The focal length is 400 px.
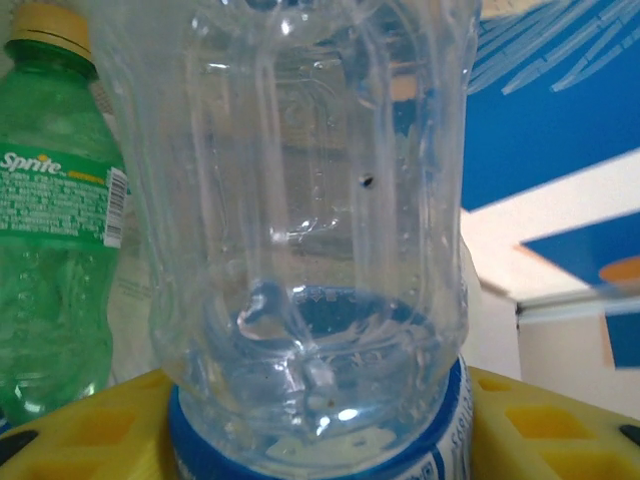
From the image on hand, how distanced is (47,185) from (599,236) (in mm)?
645

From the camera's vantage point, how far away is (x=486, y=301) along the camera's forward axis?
0.73 metres

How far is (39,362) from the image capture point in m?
0.14

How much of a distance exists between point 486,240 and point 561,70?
1.055ft

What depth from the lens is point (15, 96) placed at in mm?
140

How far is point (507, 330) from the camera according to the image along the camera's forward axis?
749mm

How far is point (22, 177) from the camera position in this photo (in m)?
0.13

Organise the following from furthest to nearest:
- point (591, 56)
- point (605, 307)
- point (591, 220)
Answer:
point (605, 307)
point (591, 220)
point (591, 56)

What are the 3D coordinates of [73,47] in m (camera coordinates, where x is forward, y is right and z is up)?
(0.156, -0.099, 0.077)

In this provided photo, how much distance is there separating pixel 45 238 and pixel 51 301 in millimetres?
24

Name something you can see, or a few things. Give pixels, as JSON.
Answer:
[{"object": "clear bottle", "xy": [310, 252]}]

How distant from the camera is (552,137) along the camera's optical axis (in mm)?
387

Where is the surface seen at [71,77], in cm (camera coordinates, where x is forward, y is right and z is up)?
(15.8, -10.1, 6.6)

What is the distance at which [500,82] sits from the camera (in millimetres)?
337

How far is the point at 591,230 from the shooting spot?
0.54 metres

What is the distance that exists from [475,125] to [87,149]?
348mm

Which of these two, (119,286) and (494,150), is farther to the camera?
(494,150)

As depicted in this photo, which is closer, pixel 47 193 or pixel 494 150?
pixel 47 193
